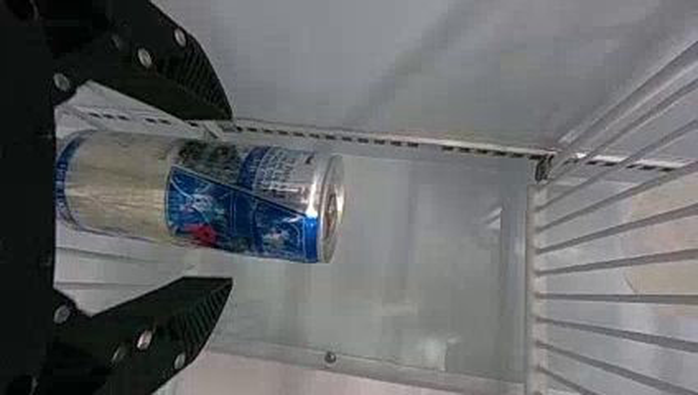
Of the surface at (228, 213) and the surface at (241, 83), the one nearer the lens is the surface at (228, 213).
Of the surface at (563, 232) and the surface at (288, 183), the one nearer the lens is the surface at (288, 183).
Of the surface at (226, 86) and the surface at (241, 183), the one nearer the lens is the surface at (241, 183).
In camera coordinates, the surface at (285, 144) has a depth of 33 cm.
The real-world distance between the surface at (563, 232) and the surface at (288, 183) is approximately 23 cm.
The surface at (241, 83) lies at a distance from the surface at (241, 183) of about 12 cm.
